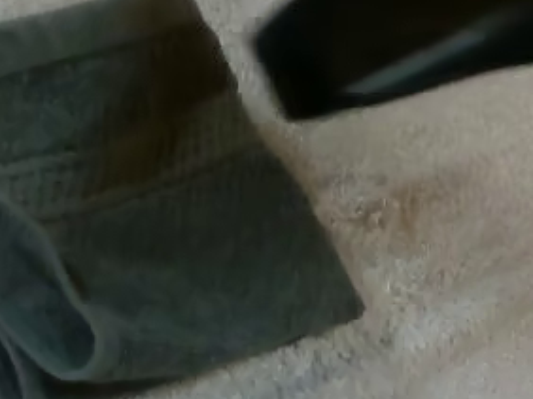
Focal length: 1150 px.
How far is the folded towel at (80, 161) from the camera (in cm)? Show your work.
Physical size ≈ 14.5 cm
Edges: (7, 22), (193, 375)
Apparent size = √((193 - 7)² + (375 - 22)²) = 399 px
Depth = focal length × physical size / apparent size = 1150 × 14.5 / 399 = 41.8 cm
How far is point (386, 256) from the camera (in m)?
0.497
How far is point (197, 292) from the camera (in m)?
0.424
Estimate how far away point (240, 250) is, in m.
0.443
